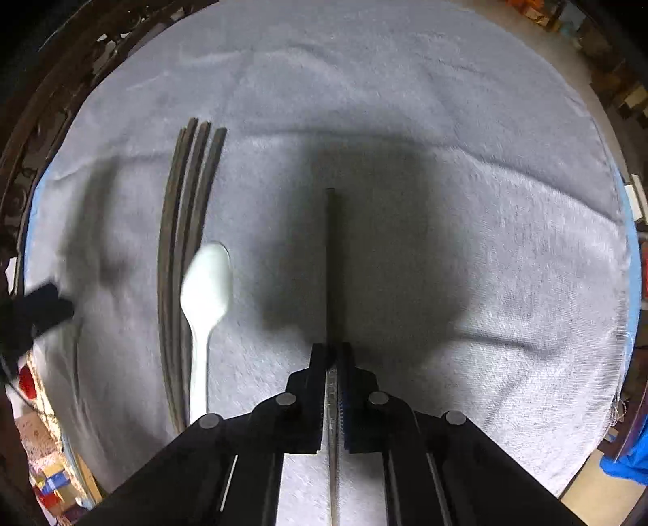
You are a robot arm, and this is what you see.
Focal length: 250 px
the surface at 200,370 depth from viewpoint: 5.0 inches
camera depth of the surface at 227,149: 5.1 inches
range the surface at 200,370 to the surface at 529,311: 7.8 inches
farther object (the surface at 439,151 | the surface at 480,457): the surface at 439,151
